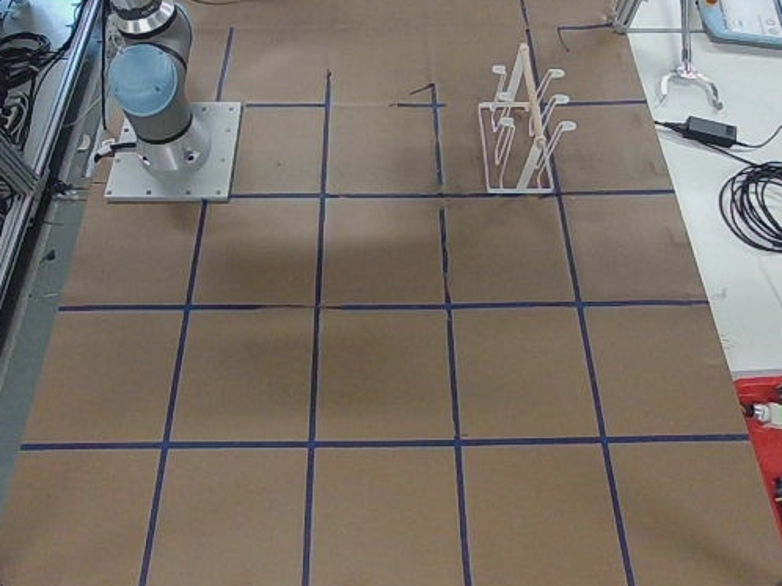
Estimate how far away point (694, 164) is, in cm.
130.3
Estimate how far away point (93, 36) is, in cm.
242.6
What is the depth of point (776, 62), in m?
1.451
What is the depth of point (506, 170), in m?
1.207
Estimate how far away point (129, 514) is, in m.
0.897
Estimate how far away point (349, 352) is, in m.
1.022
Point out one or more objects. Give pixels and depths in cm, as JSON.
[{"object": "teach pendant tablet", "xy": [740, 7], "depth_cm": 151.9}, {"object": "black power adapter", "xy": [702, 126], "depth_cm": 133.0}, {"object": "coiled black cable", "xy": [771, 208], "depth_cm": 121.9}]
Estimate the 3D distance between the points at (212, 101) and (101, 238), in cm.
37.9
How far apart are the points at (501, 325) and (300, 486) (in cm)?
43.3
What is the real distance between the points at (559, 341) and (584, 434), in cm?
15.8
